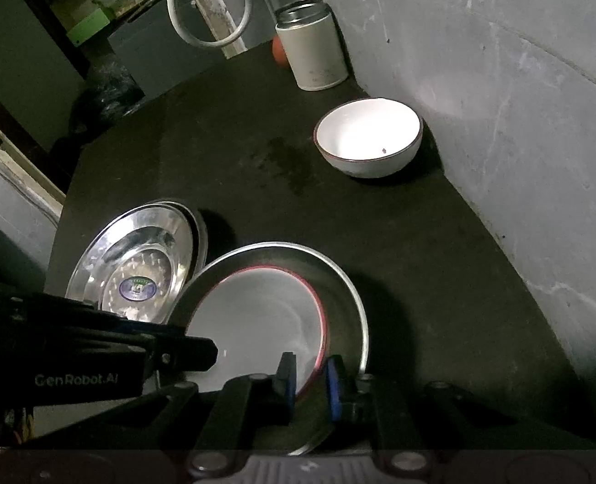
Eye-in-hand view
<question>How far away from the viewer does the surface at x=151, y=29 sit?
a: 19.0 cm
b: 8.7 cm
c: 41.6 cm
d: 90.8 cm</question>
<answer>d</answer>
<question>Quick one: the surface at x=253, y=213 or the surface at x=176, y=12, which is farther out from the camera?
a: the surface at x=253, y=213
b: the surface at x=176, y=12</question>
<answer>b</answer>
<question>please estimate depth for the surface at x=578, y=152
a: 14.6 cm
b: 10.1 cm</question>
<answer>b</answer>
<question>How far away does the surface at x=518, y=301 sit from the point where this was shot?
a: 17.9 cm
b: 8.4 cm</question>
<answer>a</answer>
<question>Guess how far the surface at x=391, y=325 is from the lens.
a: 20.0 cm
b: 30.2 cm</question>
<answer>a</answer>
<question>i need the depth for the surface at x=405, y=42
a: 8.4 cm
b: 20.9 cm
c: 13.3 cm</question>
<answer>b</answer>
